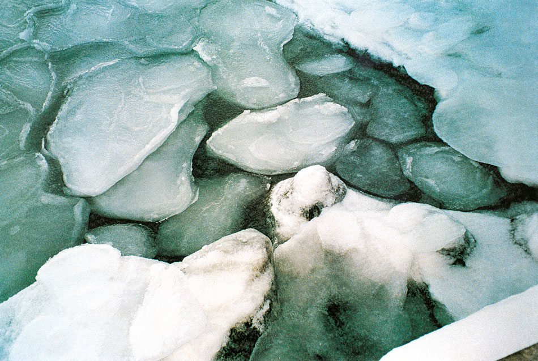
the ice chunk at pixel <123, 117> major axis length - 0.9 metres.
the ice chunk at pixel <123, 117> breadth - 0.5 metres.
